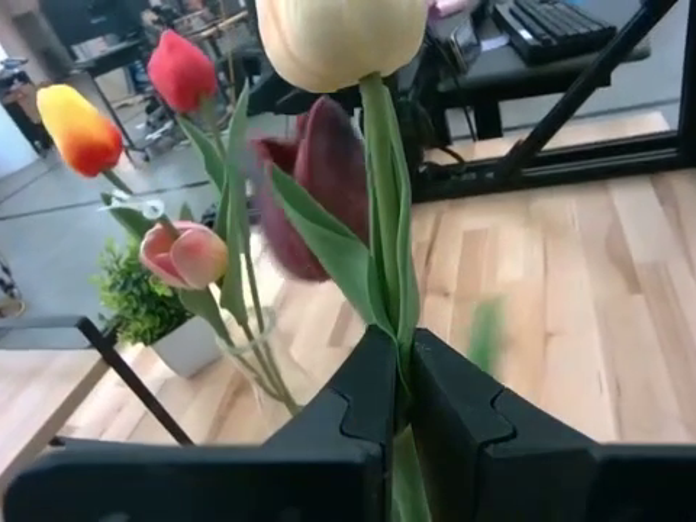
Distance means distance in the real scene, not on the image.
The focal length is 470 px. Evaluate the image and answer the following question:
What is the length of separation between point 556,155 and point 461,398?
2.197 ft

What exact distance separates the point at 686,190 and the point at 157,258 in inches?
25.31

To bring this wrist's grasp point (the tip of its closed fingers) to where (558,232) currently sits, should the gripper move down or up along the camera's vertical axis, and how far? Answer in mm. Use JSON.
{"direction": "up", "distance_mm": 56}

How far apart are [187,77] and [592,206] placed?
0.53 meters

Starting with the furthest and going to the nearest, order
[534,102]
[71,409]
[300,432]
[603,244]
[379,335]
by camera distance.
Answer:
1. [534,102]
2. [603,244]
3. [71,409]
4. [379,335]
5. [300,432]

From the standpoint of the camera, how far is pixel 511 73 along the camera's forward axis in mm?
867

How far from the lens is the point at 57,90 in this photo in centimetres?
24.0

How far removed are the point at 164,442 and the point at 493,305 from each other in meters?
0.38

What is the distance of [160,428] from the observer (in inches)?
19.91

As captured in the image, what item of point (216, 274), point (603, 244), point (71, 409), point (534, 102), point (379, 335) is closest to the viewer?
point (379, 335)

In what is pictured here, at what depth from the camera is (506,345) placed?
0.46 metres

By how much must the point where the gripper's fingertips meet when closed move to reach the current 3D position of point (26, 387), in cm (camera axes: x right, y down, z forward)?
(-26.7, 8.1, 26.4)

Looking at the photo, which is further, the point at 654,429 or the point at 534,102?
the point at 534,102

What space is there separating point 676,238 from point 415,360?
0.56 m

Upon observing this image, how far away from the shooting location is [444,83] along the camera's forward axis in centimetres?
89.8

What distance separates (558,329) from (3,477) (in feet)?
1.53

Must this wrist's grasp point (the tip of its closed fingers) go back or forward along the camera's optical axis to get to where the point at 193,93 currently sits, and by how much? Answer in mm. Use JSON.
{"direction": "forward", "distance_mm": 192}

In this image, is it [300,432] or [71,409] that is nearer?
[300,432]

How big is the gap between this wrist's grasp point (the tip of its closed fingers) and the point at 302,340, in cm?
47.7

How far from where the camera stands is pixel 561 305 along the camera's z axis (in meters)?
0.49

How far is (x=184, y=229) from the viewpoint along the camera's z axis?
24.5 centimetres

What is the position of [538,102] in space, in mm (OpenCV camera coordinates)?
(358, -298, 872)

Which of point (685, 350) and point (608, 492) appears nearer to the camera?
point (608, 492)

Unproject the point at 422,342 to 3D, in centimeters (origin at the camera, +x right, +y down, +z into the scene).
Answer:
(1.5, 1.6, 9.4)

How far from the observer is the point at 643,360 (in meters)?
0.41

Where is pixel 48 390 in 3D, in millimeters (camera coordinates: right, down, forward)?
(-233, 101, 365)

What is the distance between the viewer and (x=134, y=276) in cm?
48.4
